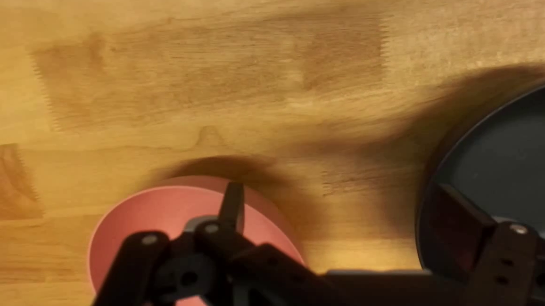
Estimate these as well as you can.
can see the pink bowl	1
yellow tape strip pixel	Yellow tape strip not found
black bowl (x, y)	(521,161)
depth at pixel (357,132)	26 cm
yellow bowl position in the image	Not found
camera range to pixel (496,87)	23 cm
